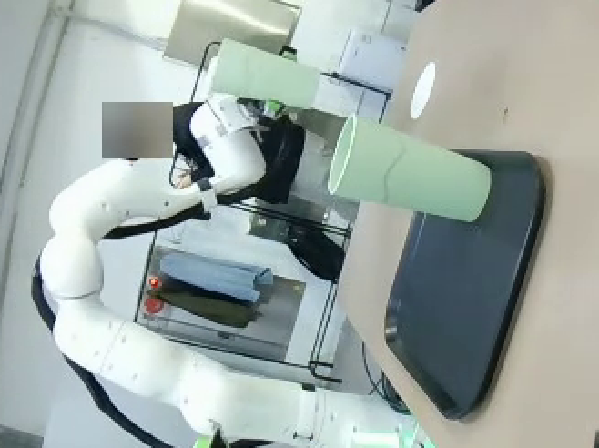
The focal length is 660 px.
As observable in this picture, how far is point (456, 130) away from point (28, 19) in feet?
11.229

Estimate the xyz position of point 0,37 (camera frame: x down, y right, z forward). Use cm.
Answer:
(-102.4, -165.8, 329.2)

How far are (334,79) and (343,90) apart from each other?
0.320 feet

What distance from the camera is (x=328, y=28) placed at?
4367 mm

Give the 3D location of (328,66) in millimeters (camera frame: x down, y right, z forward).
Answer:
(-1067, 179, 4400)

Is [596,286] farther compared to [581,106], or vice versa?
[581,106]

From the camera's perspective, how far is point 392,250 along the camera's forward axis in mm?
977

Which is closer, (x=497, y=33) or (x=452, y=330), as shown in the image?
(x=452, y=330)

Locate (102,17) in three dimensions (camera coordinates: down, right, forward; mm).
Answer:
(-1372, -1337, 4154)

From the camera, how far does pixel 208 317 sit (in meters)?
4.405

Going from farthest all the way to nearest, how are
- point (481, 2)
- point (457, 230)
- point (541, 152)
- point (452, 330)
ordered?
point (481, 2)
point (457, 230)
point (452, 330)
point (541, 152)

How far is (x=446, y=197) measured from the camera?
0.665m

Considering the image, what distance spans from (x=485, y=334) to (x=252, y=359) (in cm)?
412.4

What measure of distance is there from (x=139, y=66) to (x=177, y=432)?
2522 millimetres

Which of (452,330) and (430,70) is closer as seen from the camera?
(452,330)

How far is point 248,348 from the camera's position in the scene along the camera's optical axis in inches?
181.14

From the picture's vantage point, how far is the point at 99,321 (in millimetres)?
1078

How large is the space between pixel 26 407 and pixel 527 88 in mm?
4635

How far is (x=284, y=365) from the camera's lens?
181.49 inches

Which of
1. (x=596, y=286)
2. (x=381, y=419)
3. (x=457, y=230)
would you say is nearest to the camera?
(x=596, y=286)

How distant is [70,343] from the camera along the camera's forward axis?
1068 millimetres

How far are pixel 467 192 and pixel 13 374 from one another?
448.2 centimetres

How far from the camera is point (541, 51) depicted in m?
0.632
